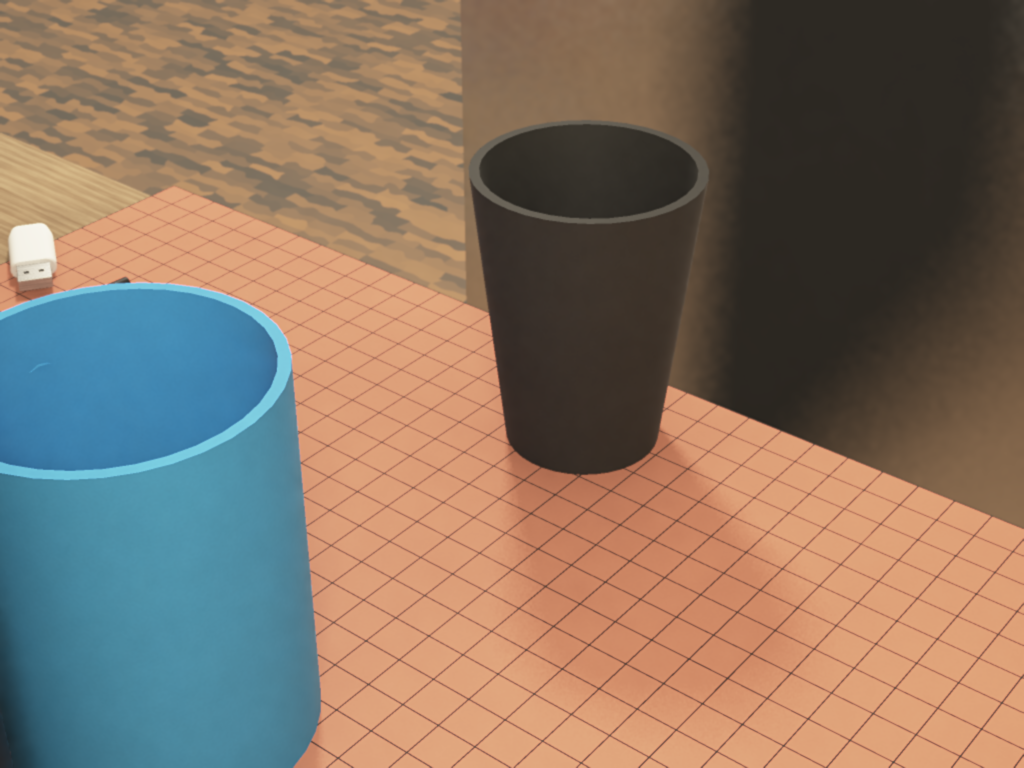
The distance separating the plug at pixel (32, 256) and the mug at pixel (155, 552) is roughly 292 mm.
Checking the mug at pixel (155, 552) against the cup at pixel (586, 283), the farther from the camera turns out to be the cup.
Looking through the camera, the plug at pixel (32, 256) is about 601 mm away.
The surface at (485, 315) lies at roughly 580 mm from the camera.
